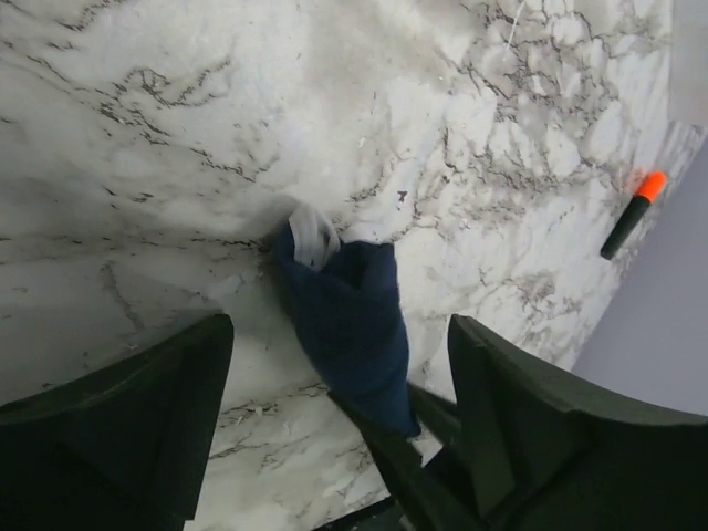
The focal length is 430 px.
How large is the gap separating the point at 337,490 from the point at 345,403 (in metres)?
0.125

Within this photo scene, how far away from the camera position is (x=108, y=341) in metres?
0.126

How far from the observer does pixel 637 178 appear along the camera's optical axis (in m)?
0.457

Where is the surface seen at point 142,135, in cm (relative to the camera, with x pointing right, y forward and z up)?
(-5.4, 10.9, 3.4)

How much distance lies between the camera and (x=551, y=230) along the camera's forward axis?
0.341m

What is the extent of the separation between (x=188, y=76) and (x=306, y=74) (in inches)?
1.49

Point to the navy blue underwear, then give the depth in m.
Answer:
(352,315), 0.148 m

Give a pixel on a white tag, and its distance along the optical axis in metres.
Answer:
(313,235), 0.161 metres

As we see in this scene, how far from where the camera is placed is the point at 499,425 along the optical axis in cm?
10.3

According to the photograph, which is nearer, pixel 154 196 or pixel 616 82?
pixel 154 196

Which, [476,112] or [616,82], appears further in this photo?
[616,82]

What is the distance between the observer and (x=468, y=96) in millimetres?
194

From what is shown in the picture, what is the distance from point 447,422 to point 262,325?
8.5 cm

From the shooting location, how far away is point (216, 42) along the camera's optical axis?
0.111m

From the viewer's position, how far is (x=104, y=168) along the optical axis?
106 mm

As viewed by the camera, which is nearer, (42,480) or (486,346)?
(42,480)

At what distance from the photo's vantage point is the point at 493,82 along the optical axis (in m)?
0.203

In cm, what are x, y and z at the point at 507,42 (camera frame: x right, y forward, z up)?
(6.8, 19.6, 10.4)

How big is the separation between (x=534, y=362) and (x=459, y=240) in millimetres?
153
